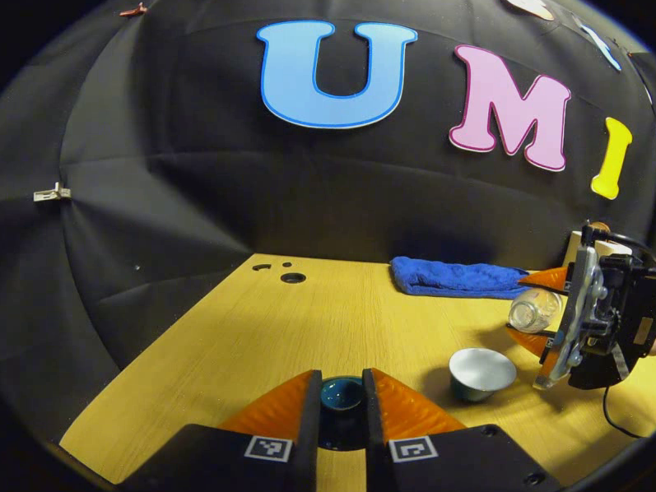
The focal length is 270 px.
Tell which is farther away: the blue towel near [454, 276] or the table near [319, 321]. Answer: The blue towel.
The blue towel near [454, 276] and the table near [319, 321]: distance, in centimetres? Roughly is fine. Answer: 36 centimetres.
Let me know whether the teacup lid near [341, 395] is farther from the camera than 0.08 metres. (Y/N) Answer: Y.
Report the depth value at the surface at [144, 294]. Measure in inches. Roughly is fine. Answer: 21 inches.
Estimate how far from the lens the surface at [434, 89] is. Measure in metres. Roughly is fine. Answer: 0.42 metres.
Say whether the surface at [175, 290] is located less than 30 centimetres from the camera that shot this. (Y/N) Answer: N.
